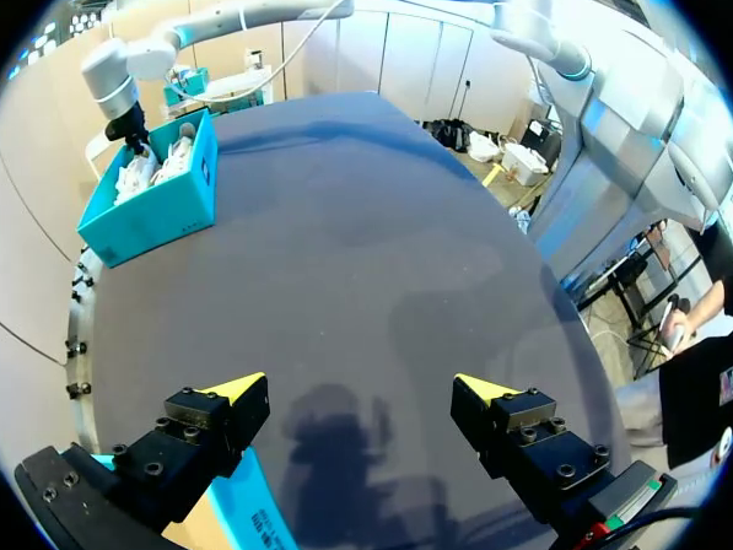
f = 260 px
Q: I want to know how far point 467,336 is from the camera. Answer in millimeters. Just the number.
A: 377
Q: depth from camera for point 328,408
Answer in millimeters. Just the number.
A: 305
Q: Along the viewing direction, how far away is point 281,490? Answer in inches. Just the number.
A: 9.2
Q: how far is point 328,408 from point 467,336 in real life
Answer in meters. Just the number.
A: 0.232
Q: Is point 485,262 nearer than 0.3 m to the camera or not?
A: nope
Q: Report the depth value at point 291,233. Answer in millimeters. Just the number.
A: 455
